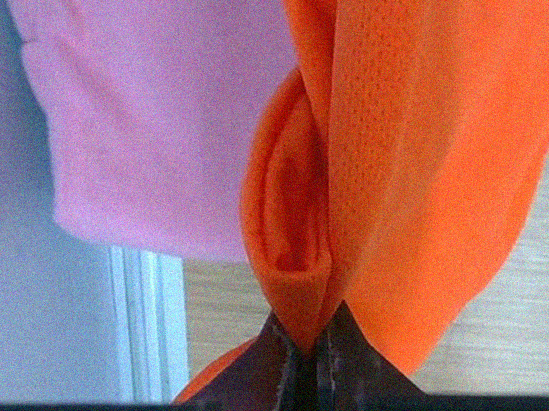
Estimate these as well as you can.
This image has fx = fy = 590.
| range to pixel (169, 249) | 33.4 cm |
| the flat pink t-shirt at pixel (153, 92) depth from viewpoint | 31.0 cm |
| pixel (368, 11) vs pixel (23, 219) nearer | Pixel (368, 11) |
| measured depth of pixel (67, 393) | 41.6 cm |
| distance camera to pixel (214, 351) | 41.8 cm |
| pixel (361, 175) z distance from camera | 11.8 cm |
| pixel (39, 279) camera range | 38.2 cm |
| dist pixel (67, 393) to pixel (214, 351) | 10.5 cm |
